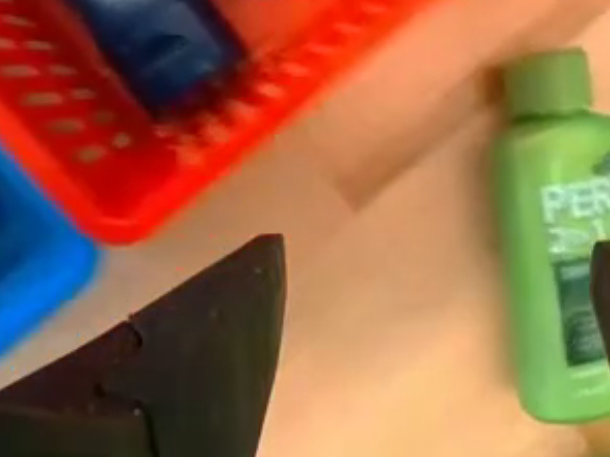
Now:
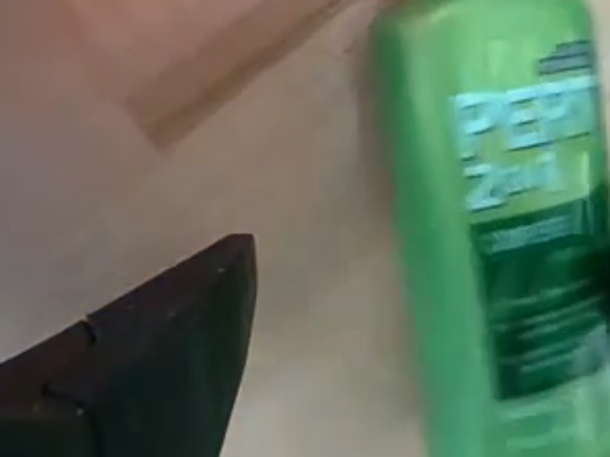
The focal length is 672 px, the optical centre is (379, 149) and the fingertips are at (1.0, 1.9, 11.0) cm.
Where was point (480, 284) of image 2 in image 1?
[558, 298]
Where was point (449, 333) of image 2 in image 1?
[533, 325]
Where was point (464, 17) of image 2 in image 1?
[548, 142]
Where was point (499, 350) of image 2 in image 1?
[567, 336]
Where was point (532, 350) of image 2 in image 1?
[587, 337]
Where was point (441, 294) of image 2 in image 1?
[529, 302]
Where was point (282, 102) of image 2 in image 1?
[429, 182]
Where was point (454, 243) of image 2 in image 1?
[539, 273]
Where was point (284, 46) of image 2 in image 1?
[429, 147]
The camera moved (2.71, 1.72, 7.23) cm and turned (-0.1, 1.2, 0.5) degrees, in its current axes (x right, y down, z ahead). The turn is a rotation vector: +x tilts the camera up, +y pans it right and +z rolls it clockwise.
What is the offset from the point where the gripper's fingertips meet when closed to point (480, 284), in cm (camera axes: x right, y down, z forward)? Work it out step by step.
Same point in image 1: (558, 298)
Lens distortion: small
Without the rotation = (558, 298) rotated by (0.1, -1.2, -0.5) degrees = (544, 294)
Disparity in x = 544 - 480 = 64 px
Pixels from centre = 544 - 379 = 165 px
Depth = (focal length * move right - pixels from centre * move ahead) / disparity = (672 * 2.71 - 165 * 7.23) / 64 = (1821.12 - 1192.95) / 64 = 628.17 / 64 = 9.8 cm
Right of the camera = (x - centre x) * depth / focal length = (480 - 379) * 9.8 / 672 = 1.5 cm
Down from the camera = (y - centre y) * depth / focal length = (284 - 149) * 9.8 / 672 = 2.0 cm
From the fingertips = (right, down, depth) - fingertips = (1.5, 2.0, 9.8) - (1.0, 1.9, 11.0) = (0.5, 0.1, -1.2) cm
Between the fingers? yes
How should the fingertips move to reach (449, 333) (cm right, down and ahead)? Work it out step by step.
Same point in image 1: (533, 325)
Lens distortion: small
Without the rotation = (533, 325) rotated by (0.1, -1.2, -0.5) degrees = (520, 322)
Disparity in x = 520 - 449 = 71 px
Pixels from centre = 520 - 379 = 141 px
Depth = (focal length * move right - pixels from centre * move ahead) / disparity = (672 * 2.71 - 141 * 7.23) / 71 = (1821.12 - 1019.43) / 71 = 801.69 / 71 = 11.3 cm
Right of the camera = (x - centre x) * depth / focal length = (449 - 379) * 11.3 / 672 = 1.2 cm
Down from the camera = (y - centre y) * depth / focal length = (333 - 149) * 11.3 / 672 = 3.1 cm
From the fingertips = (right, down, depth) - fingertips = (1.2, 3.1, 11.3) - (1.0, 1.9, 11.0) = (0.2, 1.2, 0.3) cm
Between the fingers? maybe
